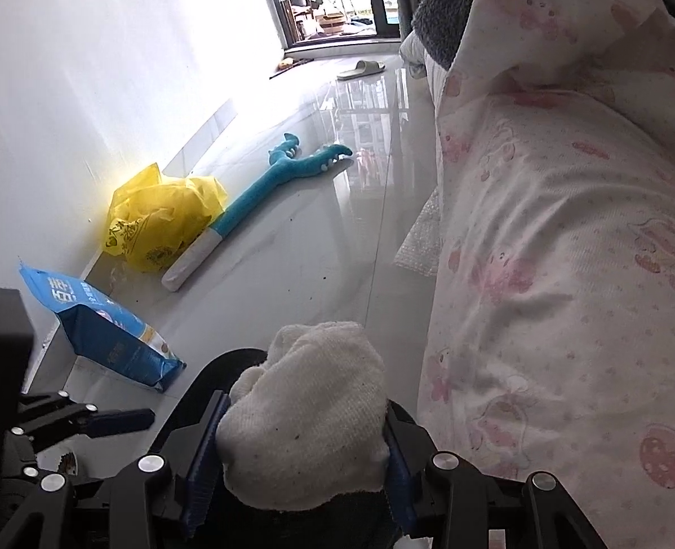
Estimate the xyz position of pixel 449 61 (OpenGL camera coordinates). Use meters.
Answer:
(0.123, 0.224, -0.302)

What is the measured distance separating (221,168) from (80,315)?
0.81 meters

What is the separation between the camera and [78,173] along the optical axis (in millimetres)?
684

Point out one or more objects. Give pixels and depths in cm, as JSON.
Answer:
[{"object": "white sock", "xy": [307, 422], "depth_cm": 9.2}]

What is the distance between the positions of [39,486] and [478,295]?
234 mm

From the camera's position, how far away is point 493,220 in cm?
22.1

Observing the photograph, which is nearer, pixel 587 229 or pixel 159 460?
pixel 159 460

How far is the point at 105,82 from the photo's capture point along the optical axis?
2.327 feet

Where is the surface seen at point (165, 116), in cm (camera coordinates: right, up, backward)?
(-56.0, 55.2, -98.6)

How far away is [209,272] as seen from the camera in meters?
0.79

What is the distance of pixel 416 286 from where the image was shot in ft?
2.20

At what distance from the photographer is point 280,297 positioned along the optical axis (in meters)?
0.71

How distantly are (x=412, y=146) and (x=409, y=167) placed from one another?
12.0cm

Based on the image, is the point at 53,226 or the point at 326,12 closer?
the point at 53,226

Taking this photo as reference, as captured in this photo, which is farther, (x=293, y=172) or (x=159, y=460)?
(x=293, y=172)

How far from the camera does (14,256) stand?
0.52 metres

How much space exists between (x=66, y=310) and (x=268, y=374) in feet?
1.53

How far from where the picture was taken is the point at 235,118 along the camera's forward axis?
138.7 cm
